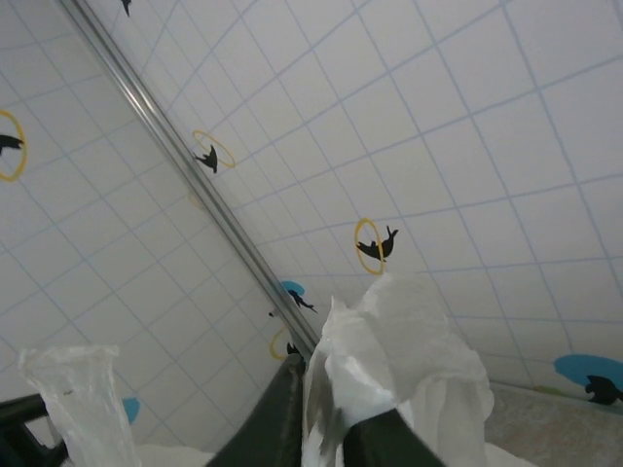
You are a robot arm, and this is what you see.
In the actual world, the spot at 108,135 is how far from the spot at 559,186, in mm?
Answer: About 710mm.
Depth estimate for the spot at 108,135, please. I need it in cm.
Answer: Roughly 69.4cm.
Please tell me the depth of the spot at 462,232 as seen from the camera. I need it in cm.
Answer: 44.7cm or so.
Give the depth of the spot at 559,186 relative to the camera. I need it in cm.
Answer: Around 34.7cm.
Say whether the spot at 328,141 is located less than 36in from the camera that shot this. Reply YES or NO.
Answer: YES
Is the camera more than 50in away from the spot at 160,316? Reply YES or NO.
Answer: NO
